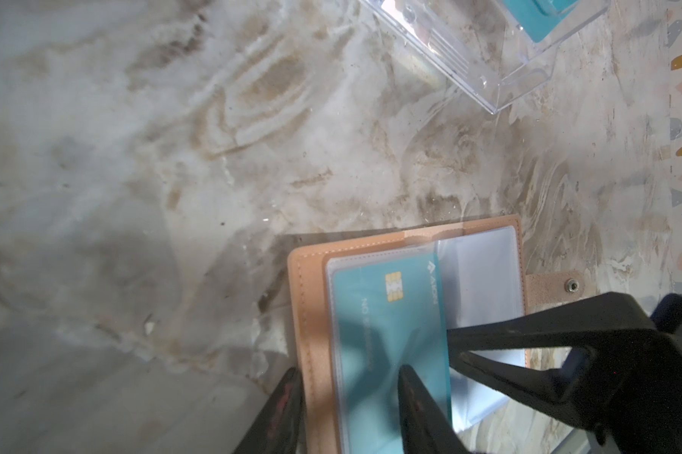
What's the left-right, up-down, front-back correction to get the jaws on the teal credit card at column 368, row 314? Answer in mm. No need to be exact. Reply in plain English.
Estimate: 9 mm to the right, 17 mm up and 17 mm forward.

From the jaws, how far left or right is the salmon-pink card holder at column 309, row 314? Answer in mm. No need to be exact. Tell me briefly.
About 14 mm to the left.

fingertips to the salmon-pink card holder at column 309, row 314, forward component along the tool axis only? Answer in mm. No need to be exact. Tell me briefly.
About 11 mm.

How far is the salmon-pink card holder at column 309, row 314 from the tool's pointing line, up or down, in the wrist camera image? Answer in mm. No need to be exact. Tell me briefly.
22 mm up.

